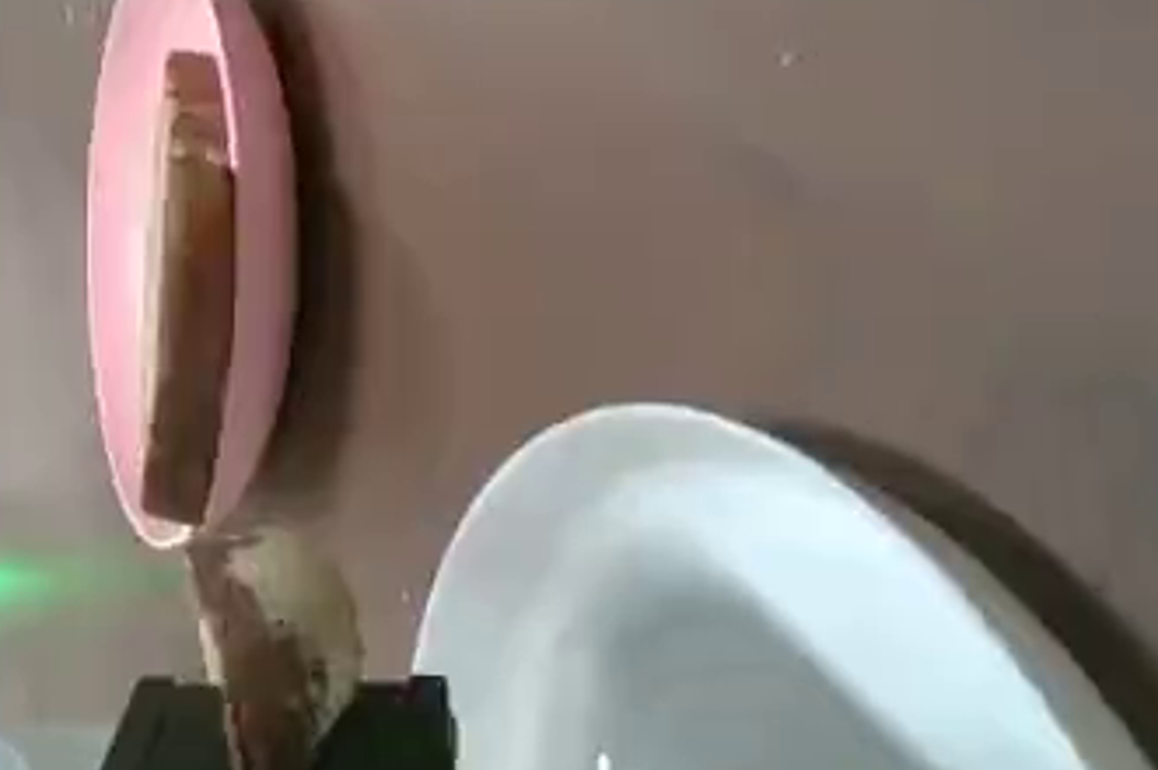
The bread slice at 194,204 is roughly 22 millimetres across.
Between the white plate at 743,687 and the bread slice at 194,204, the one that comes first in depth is the white plate.
